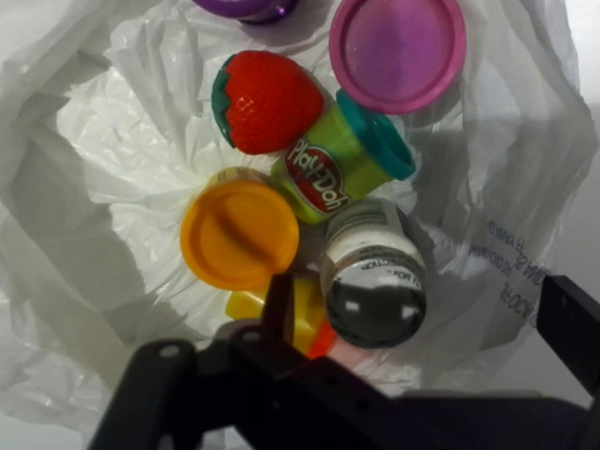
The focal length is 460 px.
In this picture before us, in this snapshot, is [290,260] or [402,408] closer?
[402,408]

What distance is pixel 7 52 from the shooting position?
20.8 centimetres

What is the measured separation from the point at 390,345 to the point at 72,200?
0.623ft

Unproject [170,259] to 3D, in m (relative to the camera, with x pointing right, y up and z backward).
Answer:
(-0.073, -0.019, -0.266)

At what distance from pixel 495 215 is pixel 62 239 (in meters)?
0.228

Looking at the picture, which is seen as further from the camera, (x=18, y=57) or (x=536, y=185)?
(x=18, y=57)

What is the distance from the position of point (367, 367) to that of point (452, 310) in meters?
0.053

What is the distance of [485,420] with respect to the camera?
3.40 inches

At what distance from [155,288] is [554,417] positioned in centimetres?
22.8

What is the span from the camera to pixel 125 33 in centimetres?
21.6

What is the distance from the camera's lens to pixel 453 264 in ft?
0.701

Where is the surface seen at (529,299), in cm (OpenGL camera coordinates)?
(8.4, -2.8, -16.3)

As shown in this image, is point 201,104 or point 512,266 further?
point 201,104

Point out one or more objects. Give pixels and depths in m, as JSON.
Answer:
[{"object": "red strawberry", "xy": [270, 103], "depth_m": 0.198}, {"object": "orange-lidded cup", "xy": [239, 234], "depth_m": 0.204}, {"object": "pink-lidded tub", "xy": [399, 52], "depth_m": 0.174}, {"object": "dark-lidded jar", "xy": [375, 294], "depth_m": 0.171}, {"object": "green tub", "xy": [333, 163], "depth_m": 0.200}]

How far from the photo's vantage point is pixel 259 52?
0.203 metres

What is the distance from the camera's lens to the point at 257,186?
0.197 meters

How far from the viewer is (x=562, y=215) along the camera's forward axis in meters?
0.161

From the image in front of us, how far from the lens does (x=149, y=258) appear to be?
0.877 ft
